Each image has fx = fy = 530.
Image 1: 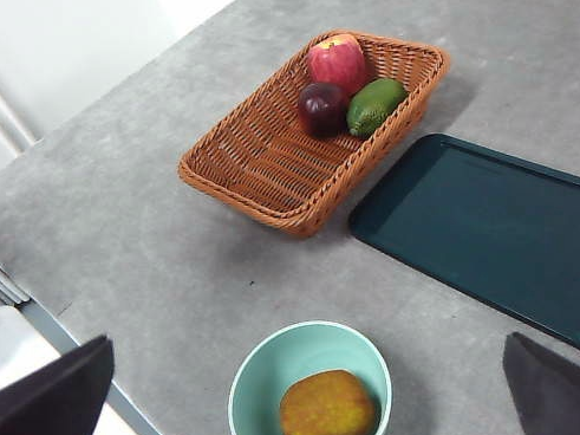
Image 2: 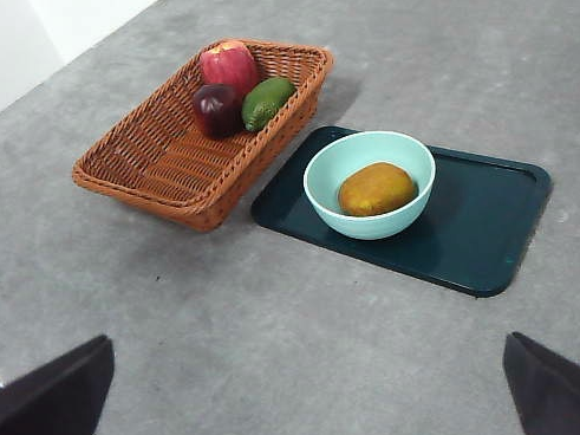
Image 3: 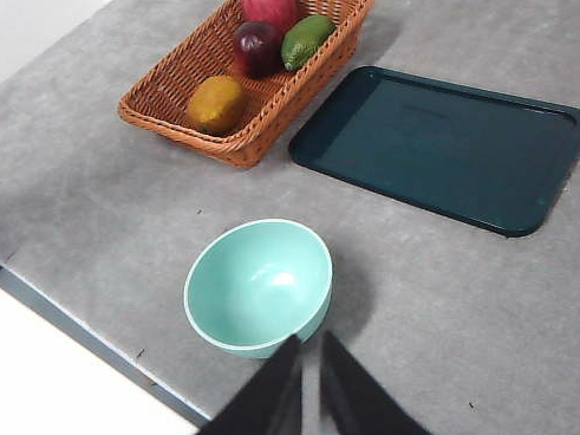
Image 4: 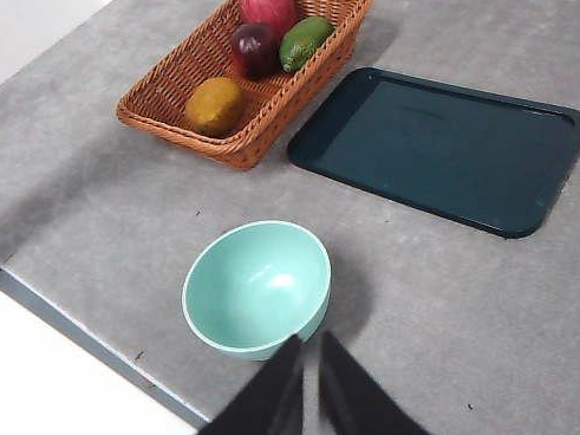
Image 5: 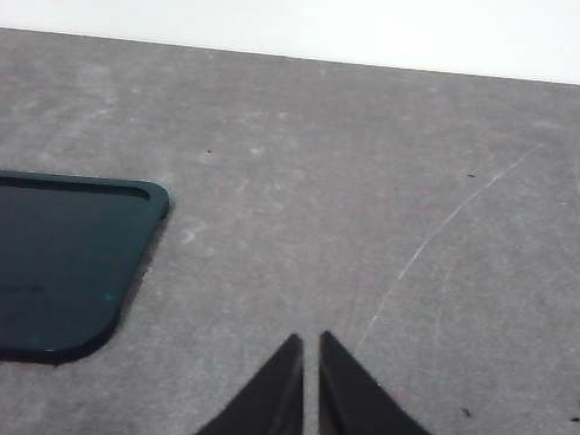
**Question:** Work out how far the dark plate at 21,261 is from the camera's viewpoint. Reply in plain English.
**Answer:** The range from the camera to the dark plate at 21,261 is 312 millimeters.

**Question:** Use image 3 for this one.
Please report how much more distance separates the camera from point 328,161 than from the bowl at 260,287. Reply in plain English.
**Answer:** The extra depth of point 328,161 over the bowl at 260,287 is 95 millimeters.

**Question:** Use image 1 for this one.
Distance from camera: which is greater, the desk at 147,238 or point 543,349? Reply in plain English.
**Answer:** From the camera's viewpoint, the farther of the desk at 147,238 and point 543,349 is the desk at 147,238.

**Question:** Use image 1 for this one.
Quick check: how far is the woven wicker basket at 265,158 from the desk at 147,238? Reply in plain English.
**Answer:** Between the woven wicker basket at 265,158 and the desk at 147,238, the distance is 165 millimeters.

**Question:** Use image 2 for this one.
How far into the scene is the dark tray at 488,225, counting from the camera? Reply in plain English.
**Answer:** Relative to the camera, the dark tray at 488,225 sits at a depth of 481 millimeters.

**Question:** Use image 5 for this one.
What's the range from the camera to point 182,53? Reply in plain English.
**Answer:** The depth at point 182,53 is 667 millimeters.

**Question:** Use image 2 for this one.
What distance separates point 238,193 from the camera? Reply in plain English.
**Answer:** Point 238,193 is at a depth of 568 millimeters.

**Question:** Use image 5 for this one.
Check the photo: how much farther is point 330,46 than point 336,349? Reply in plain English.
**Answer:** The depth of point 330,46 exceeds that of point 336,349 by 567 millimeters.

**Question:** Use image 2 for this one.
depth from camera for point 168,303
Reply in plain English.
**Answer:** Point 168,303 sits 504 millimeters from the camera.

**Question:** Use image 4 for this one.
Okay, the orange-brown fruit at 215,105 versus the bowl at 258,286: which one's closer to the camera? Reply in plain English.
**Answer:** Out of the orange-brown fruit at 215,105 and the bowl at 258,286, closest to the camera is the bowl.

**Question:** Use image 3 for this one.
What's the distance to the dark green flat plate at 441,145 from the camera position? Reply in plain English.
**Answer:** Measured from the camera, the dark green flat plate at 441,145 is 525 millimeters away.

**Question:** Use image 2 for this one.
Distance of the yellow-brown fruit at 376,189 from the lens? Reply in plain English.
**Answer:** The estimated depth of the yellow-brown fruit at 376,189 from the camera is 485 millimeters.

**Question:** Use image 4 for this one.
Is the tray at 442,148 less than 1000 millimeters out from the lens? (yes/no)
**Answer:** Yes.

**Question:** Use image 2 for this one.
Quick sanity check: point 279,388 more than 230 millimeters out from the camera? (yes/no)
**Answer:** Yes.

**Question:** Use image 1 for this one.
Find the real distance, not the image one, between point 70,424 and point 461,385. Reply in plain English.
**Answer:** The distance separating point 70,424 and point 461,385 is roughly 362 millimeters.

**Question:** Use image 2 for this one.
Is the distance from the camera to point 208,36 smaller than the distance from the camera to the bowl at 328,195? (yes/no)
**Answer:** No.

